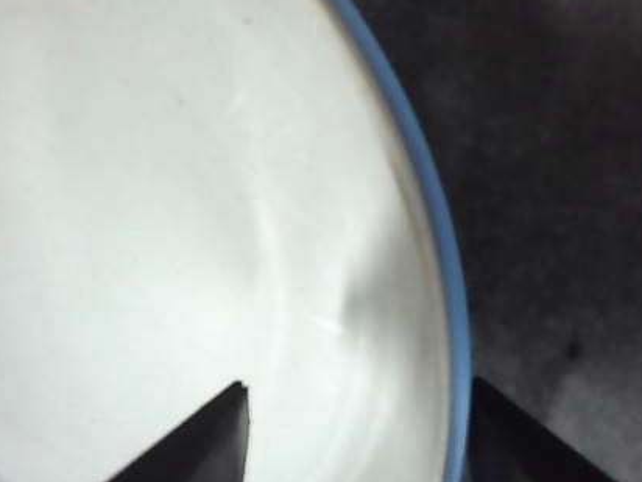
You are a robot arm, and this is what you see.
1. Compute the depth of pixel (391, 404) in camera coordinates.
144 mm.
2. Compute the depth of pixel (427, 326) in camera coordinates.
133 mm.
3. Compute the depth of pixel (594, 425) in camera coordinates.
133 mm.
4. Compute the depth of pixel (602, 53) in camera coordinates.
117 mm.
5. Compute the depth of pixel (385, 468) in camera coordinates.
148 mm.
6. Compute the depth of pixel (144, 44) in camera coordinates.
150 mm.
